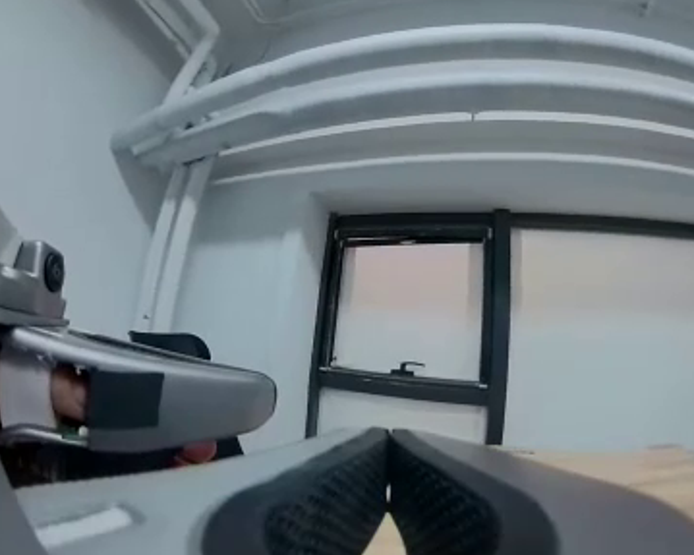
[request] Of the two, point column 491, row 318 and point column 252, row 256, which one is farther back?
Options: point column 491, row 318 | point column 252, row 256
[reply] point column 252, row 256
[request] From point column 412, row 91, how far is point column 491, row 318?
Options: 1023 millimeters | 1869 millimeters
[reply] 1023 millimeters
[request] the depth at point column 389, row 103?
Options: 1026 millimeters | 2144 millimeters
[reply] 1026 millimeters
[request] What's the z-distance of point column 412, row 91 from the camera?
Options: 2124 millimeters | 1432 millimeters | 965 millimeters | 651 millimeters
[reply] 965 millimeters
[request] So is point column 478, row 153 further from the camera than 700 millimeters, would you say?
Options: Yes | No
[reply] Yes
